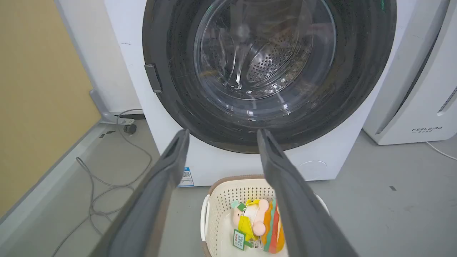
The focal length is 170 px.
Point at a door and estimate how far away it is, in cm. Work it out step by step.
Location: (171, 46)
Edges: (156, 76), (379, 76)
Size in pixels = 379 - 156 = 223 px
True size ≈ 46.3 cm
Distance = focal length · true size / size in pixels = 170 · 46.3 / 223 = 35.3 cm
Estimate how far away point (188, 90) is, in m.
0.41
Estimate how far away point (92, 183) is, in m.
0.73
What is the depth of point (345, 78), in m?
0.36
